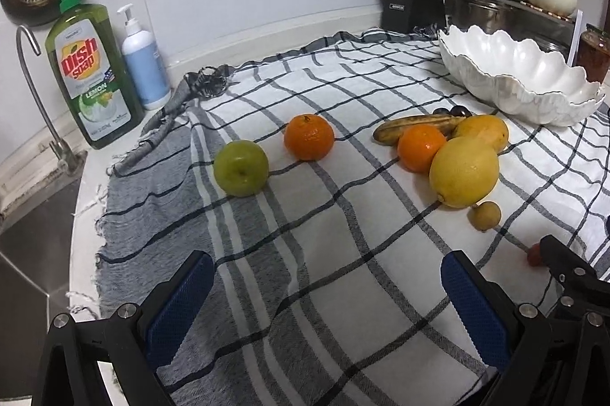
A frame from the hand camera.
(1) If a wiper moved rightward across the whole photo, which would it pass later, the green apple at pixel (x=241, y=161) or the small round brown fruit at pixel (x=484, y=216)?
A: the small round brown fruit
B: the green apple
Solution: A
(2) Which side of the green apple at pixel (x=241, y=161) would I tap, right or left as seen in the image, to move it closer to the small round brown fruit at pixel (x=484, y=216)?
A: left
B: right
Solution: A
